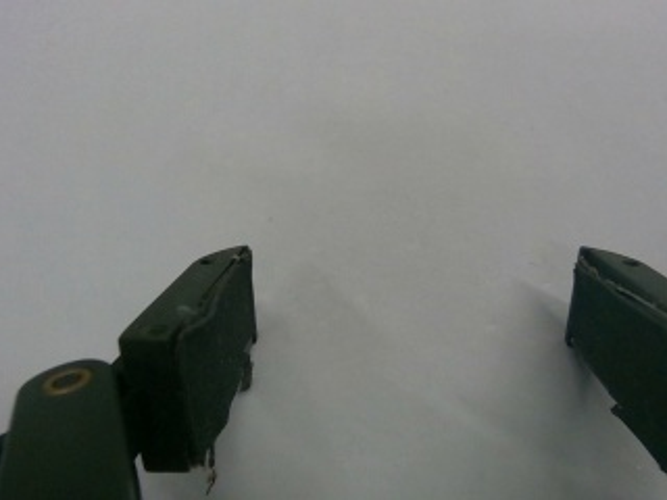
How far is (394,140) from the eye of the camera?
0.465 ft

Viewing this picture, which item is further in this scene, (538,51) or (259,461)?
(538,51)

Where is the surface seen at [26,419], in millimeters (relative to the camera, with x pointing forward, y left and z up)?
(58, 37, -21)

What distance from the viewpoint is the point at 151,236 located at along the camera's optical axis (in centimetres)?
13.1

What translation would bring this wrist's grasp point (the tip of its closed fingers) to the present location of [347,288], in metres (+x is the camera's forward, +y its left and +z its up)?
(0.013, 0.015, -0.002)

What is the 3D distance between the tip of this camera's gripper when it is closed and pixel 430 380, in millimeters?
25

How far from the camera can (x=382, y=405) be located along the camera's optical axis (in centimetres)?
11.1

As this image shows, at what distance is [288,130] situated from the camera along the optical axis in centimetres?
14.6

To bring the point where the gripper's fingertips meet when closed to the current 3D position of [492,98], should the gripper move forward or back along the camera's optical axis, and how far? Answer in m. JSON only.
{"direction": "forward", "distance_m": 0.032}

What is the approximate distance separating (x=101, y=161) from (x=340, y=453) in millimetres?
108

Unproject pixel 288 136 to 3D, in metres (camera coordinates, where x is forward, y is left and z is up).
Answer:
(0.145, 0.014, 0.036)

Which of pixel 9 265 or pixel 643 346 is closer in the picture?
pixel 643 346

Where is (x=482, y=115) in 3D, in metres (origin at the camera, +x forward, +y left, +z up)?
(0.144, -0.049, 0.044)

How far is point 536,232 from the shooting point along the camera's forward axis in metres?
0.13

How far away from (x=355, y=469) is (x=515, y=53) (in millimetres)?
143

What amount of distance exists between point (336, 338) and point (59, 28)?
153 millimetres

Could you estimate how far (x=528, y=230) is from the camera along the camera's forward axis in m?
0.13

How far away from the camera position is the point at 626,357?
0.237 ft

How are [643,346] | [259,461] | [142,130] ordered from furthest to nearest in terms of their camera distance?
[142,130] > [259,461] > [643,346]

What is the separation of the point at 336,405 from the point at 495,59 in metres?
0.13

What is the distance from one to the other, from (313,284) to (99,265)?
58 mm

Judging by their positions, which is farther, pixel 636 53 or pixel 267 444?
pixel 636 53

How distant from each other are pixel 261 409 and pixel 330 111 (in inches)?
3.66

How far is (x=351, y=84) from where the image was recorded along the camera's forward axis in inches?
6.01

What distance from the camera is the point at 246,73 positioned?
15.5 centimetres

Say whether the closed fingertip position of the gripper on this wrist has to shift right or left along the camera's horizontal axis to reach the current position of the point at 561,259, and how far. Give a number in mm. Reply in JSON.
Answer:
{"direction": "right", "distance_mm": 46}

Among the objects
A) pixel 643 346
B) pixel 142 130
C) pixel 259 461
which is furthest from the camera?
pixel 142 130
